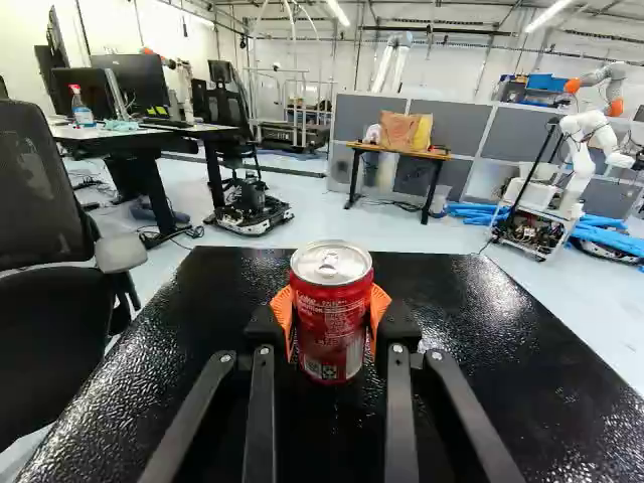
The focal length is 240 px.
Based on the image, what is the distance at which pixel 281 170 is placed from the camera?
4.127 m

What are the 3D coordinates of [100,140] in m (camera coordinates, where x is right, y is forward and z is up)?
(-1.231, 1.251, 0.601)

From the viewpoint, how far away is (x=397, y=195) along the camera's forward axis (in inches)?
121.33

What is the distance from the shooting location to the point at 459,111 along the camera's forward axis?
2475 millimetres

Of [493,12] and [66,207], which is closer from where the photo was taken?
[66,207]

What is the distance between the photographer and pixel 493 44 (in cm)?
558.5

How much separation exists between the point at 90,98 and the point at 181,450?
7.704ft

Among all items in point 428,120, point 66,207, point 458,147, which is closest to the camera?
point 66,207

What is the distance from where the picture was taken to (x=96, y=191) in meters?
2.658

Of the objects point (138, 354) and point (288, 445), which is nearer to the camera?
point (288, 445)

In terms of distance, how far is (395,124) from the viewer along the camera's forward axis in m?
2.130

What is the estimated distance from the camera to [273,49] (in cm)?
629.8

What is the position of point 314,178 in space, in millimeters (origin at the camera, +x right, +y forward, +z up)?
(-267, 3895, 1200)

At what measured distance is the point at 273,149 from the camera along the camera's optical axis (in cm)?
550.0

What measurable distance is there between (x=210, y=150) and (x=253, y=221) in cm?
65.4

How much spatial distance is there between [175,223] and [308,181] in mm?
2187

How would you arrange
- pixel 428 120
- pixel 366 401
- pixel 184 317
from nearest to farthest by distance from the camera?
pixel 366 401 → pixel 184 317 → pixel 428 120

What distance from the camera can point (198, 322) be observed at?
230 mm

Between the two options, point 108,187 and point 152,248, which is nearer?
point 152,248

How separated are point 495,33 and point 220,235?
7.780m

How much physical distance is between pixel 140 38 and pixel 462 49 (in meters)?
7.860

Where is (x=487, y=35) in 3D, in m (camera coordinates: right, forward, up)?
(3.726, 5.530, 5.170)

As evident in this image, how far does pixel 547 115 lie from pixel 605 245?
1.397 m
